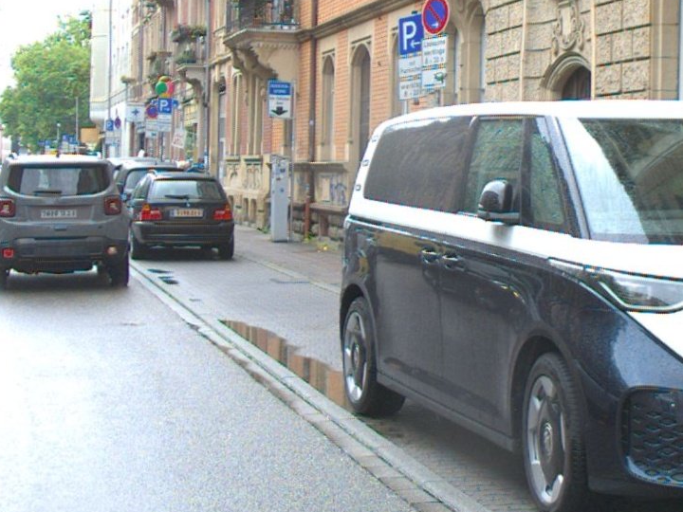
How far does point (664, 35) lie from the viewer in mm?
14987

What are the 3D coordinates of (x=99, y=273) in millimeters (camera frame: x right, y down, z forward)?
(-3045, 202, 19606)

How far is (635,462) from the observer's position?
630 centimetres

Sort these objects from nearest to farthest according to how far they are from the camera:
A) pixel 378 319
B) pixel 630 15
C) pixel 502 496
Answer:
1. pixel 502 496
2. pixel 378 319
3. pixel 630 15

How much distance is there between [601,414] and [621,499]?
37 centimetres

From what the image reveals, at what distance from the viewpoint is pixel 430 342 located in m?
8.59

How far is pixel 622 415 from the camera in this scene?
6337mm

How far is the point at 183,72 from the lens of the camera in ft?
165

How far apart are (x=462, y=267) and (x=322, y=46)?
2360cm

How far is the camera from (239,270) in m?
23.3

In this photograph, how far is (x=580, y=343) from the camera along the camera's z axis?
661 centimetres

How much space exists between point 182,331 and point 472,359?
7.47m

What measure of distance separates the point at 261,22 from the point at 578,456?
28264 millimetres

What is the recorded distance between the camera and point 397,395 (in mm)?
9795

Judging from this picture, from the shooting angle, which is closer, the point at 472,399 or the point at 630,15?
the point at 472,399

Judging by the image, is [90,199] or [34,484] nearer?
[34,484]

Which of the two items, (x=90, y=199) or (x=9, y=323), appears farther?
(x=90, y=199)

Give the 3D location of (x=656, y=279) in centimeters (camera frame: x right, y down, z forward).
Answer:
(134, 10, 645)

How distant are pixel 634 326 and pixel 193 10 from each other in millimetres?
47982

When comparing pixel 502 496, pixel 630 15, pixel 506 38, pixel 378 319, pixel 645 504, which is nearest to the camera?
pixel 645 504

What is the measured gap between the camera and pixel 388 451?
856cm

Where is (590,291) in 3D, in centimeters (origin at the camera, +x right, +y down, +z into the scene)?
(110, 15, 673)

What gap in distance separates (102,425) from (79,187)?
1015cm
